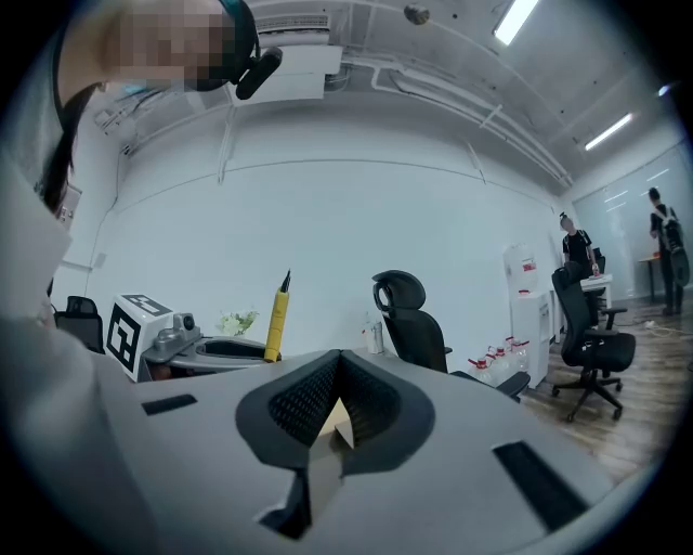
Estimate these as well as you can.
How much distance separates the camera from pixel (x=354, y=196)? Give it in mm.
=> Around 1115 mm
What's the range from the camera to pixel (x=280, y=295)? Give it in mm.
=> Around 149 mm
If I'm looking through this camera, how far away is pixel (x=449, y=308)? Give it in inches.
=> Around 41.4 in
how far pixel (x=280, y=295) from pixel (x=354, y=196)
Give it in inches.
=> Around 44.4 in
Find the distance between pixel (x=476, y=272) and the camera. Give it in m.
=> Around 1.139 m
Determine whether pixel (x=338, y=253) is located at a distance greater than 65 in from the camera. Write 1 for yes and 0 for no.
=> 0
